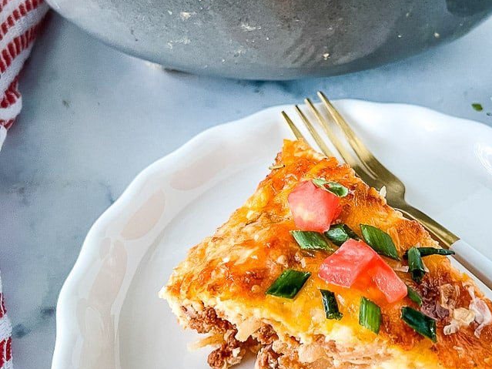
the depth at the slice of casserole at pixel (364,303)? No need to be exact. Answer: 356 mm.
